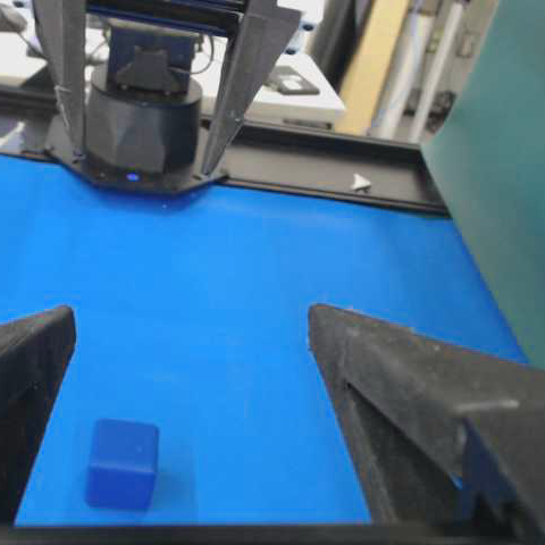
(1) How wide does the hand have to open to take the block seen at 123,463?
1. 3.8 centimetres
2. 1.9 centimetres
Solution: 1. 3.8 centimetres
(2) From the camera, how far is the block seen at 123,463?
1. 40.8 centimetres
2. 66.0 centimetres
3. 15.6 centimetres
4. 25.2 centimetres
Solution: 1. 40.8 centimetres
